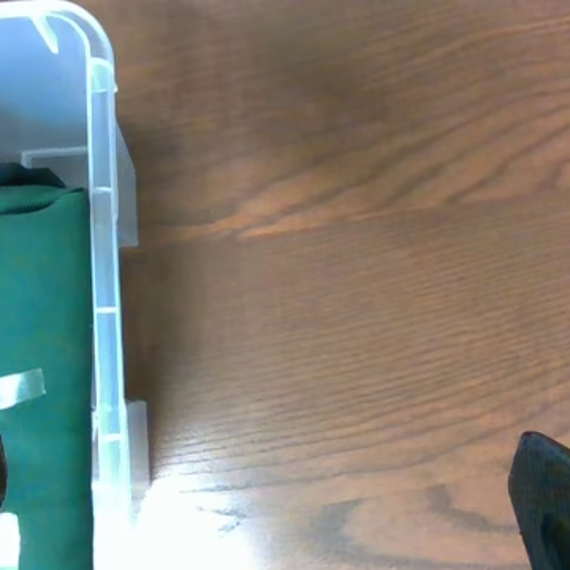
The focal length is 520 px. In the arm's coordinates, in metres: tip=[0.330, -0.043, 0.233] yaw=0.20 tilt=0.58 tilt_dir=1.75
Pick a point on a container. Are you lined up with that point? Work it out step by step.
Container: at (105, 236)
Where the gripper would land: (254, 391)
Offset right in the image: about -0.062 m
Offset up in the image: about 0.071 m
Image right, in the arm's axes = (cos(yaw), sin(yaw)) = (cos(0.20), sin(0.20)) = (0.980, 0.199)
Image up, in the arm's axes = (-sin(yaw), cos(yaw)) = (-0.199, 0.980)
Move = offset right * image right + offset up * image up = -0.062 * (0.980, 0.199) + 0.071 * (-0.199, 0.980) = (-0.075, 0.057) m
Goal = tip + move = (0.330, -0.043) + (-0.075, 0.057) = (0.255, 0.014) m
Length of the move = sqrt((-0.075)^2 + 0.057^2) = 0.094 m
Lined up (within 0.02 m)? 0.094 >= 0.02, so no
